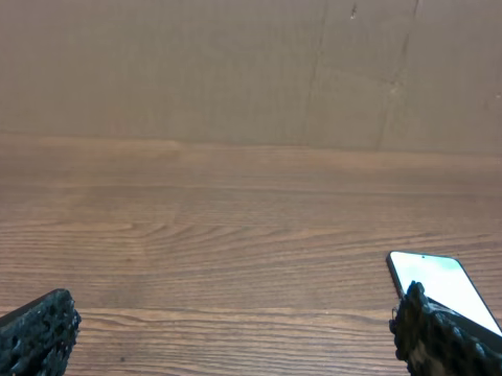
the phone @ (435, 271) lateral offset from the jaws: 19.9 cm to the right
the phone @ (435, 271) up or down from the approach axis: down
